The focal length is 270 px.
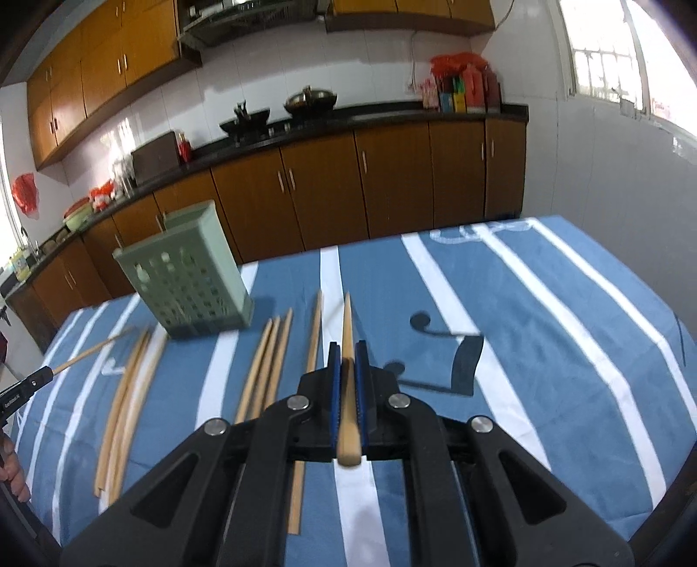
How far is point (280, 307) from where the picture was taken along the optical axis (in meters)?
0.327

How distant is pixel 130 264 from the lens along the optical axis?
0.224 metres

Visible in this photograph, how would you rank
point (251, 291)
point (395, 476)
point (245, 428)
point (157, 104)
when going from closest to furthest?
point (245, 428)
point (395, 476)
point (251, 291)
point (157, 104)

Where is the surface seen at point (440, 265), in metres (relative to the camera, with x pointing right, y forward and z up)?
(0.127, 0.350, 0.025)

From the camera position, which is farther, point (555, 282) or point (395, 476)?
point (555, 282)

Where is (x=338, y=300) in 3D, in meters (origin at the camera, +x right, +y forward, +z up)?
(-0.011, 0.323, -0.019)

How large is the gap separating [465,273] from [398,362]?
0.541ft

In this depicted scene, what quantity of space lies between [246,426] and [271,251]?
1.495 metres

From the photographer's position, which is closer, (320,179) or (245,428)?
(245,428)

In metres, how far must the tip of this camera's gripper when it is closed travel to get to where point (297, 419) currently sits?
0.059

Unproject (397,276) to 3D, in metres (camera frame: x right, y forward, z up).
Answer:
(0.065, 0.345, 0.011)

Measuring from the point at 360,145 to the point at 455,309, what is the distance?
1.203 meters

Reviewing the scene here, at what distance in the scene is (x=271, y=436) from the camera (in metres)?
0.063

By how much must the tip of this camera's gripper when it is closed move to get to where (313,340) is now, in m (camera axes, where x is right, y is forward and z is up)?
(-0.036, 0.142, -0.022)

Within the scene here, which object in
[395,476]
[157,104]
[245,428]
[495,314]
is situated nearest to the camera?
[245,428]

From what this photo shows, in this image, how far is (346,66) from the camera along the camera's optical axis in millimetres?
1380

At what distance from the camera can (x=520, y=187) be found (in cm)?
148.5

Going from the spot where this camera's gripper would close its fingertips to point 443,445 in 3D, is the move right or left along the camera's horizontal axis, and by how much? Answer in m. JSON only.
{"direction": "right", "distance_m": 0.024}

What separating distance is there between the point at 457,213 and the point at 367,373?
1.668 metres

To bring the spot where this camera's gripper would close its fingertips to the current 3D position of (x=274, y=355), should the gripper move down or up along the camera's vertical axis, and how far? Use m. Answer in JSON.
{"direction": "down", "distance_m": 0.037}

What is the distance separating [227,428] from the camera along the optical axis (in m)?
0.064

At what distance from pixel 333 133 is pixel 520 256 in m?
1.143

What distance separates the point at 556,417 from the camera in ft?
0.498

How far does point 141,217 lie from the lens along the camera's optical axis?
1.182 m

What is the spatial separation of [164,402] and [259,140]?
4.382 ft

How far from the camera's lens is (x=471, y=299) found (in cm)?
28.7
